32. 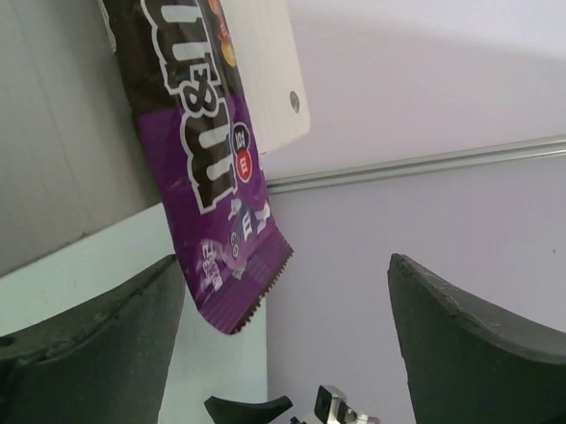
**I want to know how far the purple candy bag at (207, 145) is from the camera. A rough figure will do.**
approx. 120 mm

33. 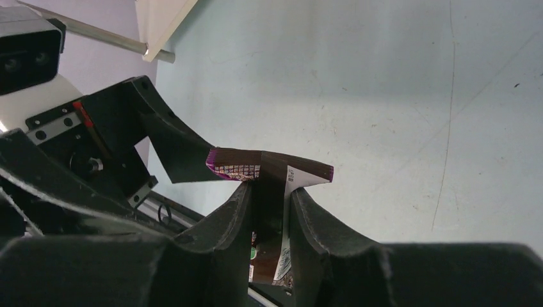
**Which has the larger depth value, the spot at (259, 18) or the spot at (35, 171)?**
the spot at (259, 18)

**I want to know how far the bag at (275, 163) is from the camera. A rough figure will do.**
approx. 130 mm

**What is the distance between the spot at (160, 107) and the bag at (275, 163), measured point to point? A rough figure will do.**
approx. 148 mm

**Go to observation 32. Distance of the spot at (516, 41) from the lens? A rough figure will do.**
approx. 464 mm

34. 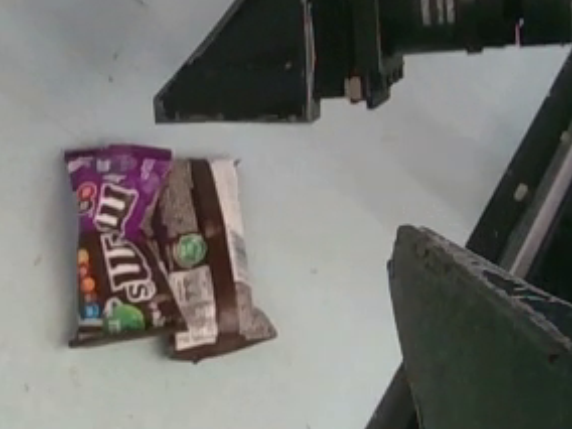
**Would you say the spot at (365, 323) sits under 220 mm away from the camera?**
no

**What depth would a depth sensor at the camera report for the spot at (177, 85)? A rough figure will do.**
approx. 385 mm

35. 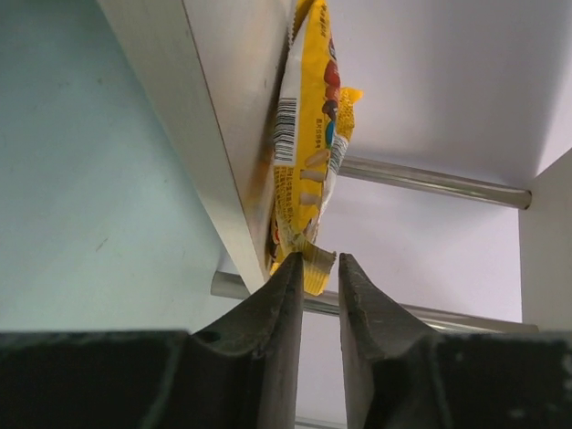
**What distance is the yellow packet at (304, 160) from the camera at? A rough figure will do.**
approx. 159 mm

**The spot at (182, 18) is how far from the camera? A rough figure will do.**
approx. 73 mm

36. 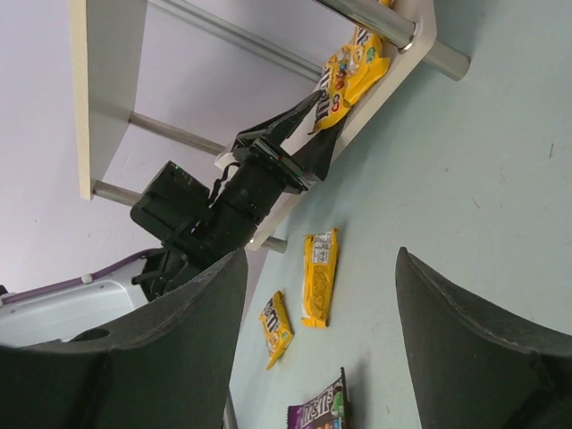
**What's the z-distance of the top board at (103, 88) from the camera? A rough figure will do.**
approx. 497 mm

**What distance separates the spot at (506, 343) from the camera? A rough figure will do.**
approx. 60 mm

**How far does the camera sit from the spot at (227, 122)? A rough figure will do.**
approx. 863 mm

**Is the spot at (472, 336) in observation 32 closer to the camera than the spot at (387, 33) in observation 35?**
yes

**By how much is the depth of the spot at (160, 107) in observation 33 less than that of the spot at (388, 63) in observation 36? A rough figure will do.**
132 mm

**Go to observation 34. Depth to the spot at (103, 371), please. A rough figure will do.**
approx. 458 mm

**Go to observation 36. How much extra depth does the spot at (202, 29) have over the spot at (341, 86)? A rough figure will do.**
approx. 404 mm

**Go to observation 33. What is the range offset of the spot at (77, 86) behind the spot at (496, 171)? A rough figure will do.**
approx. 411 mm

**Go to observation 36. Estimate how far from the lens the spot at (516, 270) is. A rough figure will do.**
approx. 232 mm

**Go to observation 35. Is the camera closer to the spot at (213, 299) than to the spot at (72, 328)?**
no

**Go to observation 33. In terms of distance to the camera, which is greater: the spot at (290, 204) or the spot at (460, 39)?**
the spot at (460, 39)

